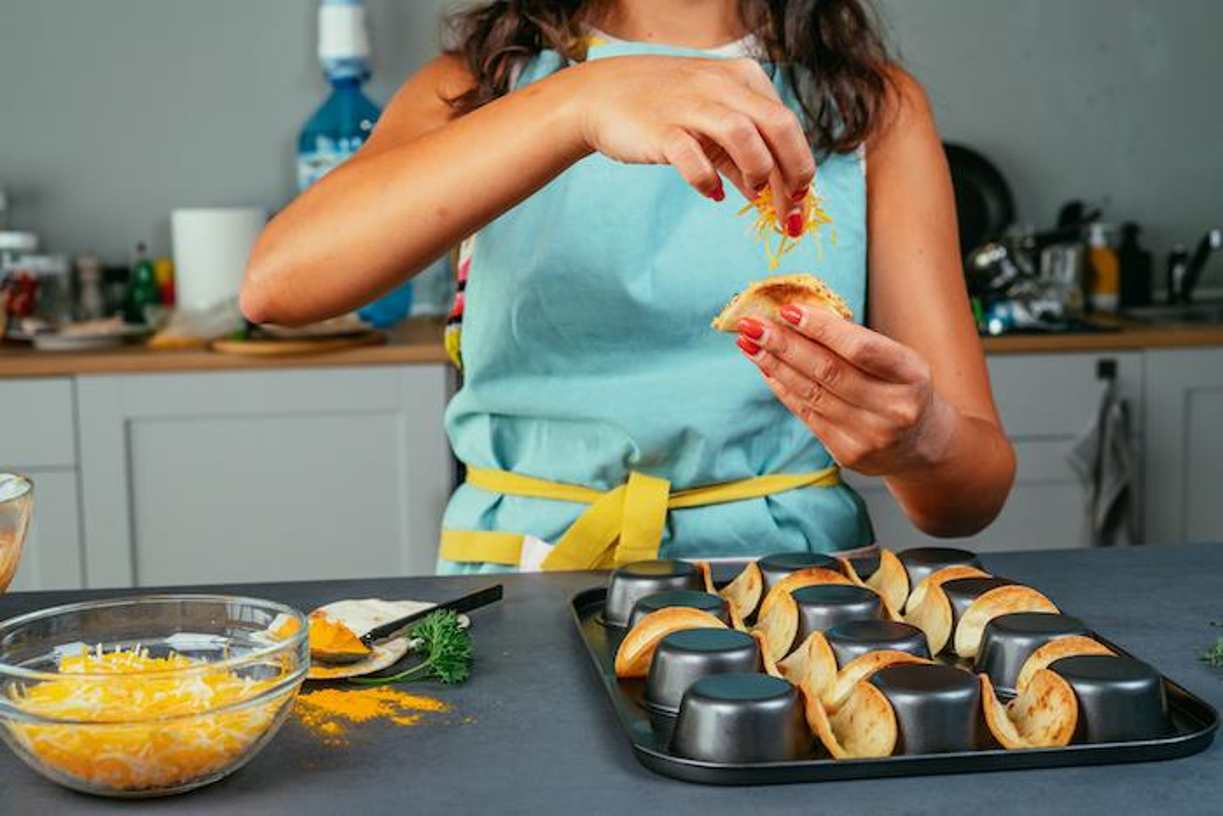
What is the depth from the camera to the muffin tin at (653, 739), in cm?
80.6
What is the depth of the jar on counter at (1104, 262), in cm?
321.1
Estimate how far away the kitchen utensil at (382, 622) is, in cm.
104.0
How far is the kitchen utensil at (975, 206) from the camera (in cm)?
326.0
